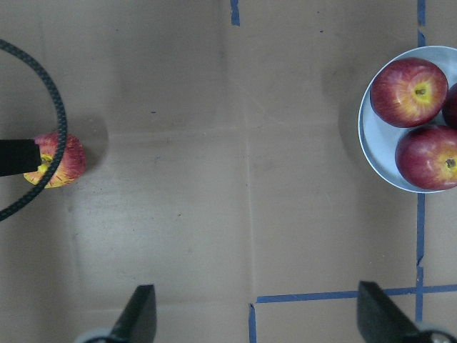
- How far am I from the apple @ (408, 91), measured at the fingertips, in meters?
= 0.305
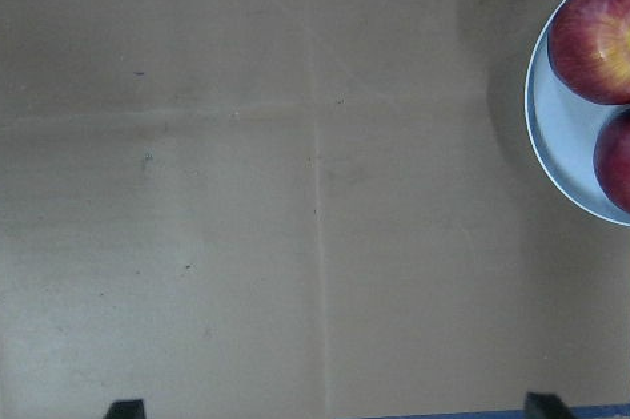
- How far am I from the apple @ (621, 35), measured at the fingertips, in meters?
= 0.303
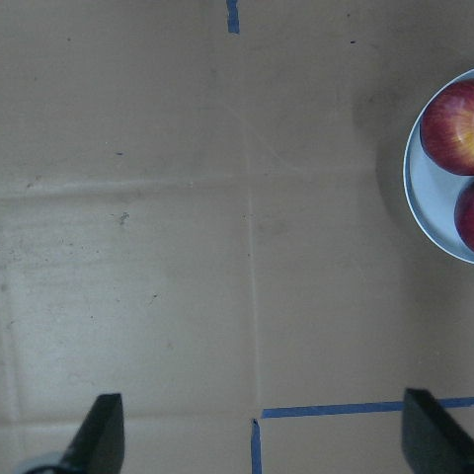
- How far am I from the apple @ (473, 125), measured at the fingertips, in meters?
= 0.304
